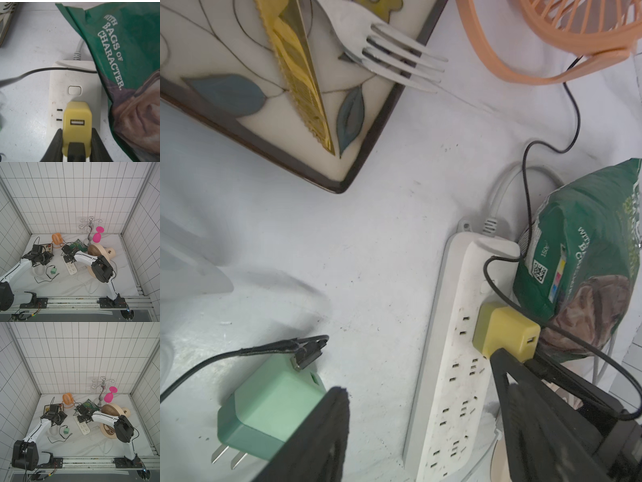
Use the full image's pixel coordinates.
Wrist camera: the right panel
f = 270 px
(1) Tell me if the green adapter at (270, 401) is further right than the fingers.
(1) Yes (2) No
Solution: 2
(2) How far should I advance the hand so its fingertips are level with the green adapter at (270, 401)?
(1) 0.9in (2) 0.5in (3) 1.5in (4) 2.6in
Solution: 3
